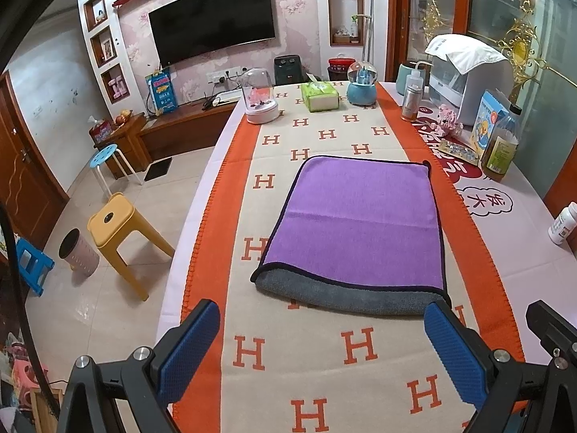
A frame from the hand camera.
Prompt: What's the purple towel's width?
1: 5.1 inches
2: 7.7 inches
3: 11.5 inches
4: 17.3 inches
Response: 3

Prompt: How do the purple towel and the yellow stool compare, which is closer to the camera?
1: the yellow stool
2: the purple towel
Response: 2

